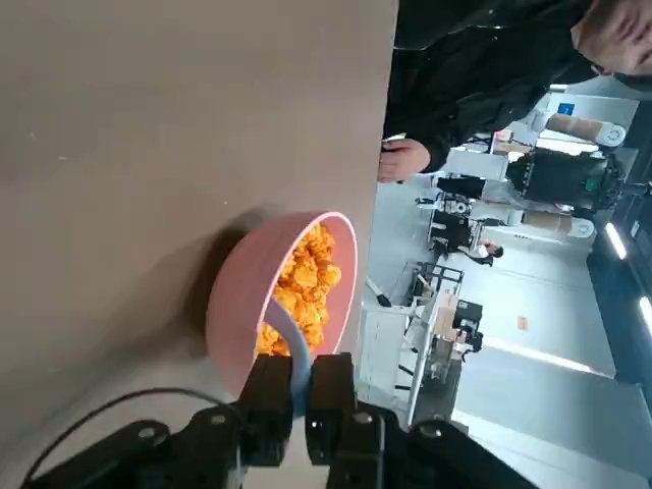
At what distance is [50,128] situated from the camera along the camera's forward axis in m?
0.134

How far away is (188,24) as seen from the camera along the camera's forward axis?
0.582 feet

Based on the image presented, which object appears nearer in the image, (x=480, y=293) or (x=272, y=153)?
(x=272, y=153)

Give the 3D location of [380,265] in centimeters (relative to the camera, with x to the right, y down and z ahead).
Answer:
(54.1, 17.5, 416.8)

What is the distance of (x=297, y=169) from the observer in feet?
1.008

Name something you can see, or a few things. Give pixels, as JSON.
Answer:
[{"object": "pale blue handle", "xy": [300, 359]}]

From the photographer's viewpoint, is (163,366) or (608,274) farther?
(608,274)

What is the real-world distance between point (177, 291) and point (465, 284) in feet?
24.759

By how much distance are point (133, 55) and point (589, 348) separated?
7347mm

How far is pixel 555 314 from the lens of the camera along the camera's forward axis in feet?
21.868

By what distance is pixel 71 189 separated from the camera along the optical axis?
145 millimetres

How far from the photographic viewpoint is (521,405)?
5.247 metres

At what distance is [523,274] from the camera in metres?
7.520

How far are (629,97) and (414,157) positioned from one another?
8846 millimetres

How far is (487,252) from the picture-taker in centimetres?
687.4

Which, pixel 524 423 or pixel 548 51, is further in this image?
pixel 524 423

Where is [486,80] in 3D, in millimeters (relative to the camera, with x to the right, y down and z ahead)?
(352, -376, 875)

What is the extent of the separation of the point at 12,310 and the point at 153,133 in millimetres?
88
